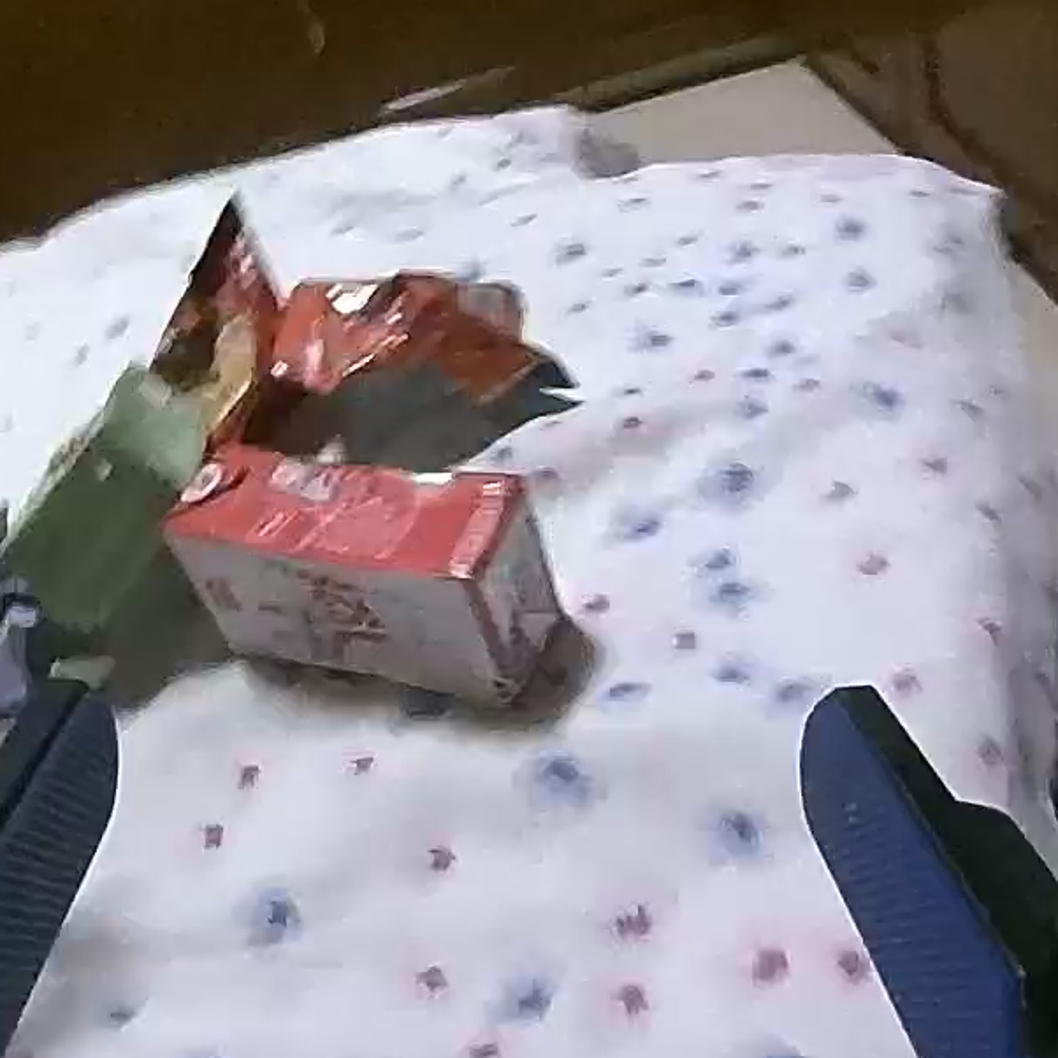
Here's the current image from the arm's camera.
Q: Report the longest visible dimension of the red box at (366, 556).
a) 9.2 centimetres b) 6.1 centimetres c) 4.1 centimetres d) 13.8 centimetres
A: a)
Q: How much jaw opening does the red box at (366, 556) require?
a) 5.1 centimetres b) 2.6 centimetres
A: a)
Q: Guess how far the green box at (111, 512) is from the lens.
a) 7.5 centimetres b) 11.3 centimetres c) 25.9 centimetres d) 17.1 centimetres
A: c)
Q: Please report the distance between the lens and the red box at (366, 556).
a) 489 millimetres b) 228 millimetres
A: b)
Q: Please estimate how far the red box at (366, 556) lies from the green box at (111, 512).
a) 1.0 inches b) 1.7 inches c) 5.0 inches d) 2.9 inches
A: d)
